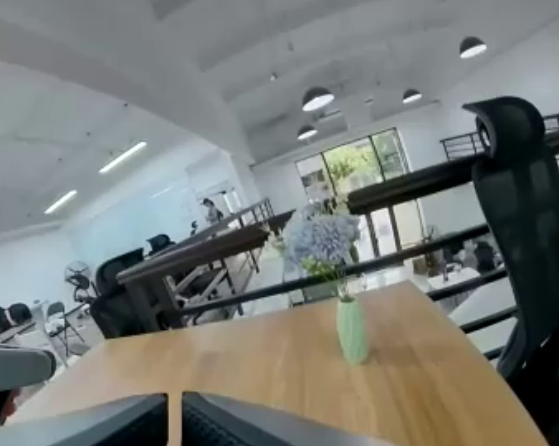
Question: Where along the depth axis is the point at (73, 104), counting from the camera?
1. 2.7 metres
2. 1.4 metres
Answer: 1

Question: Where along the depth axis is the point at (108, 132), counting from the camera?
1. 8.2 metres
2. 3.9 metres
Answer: 2

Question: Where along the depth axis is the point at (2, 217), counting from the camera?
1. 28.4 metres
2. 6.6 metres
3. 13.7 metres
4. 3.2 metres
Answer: 4

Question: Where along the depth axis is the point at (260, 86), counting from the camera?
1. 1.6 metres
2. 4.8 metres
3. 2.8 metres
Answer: 2

